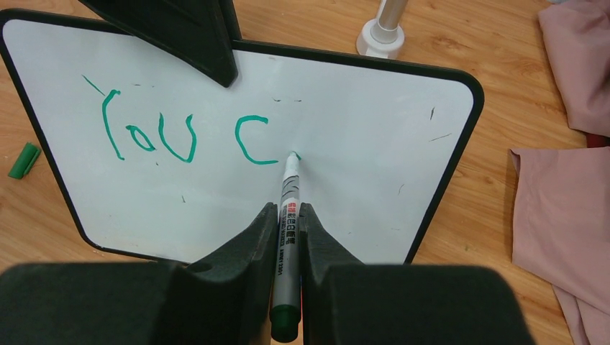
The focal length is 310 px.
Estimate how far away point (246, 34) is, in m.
0.428
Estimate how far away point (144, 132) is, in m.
0.211
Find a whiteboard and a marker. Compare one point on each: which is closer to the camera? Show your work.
Whiteboard: at (168, 145), depth ≈ 21.5 cm
Marker: at (285, 315), depth ≈ 9.3 cm
Depths: 9.3 < 21.5
Closer to the camera: marker
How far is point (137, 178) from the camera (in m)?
0.235
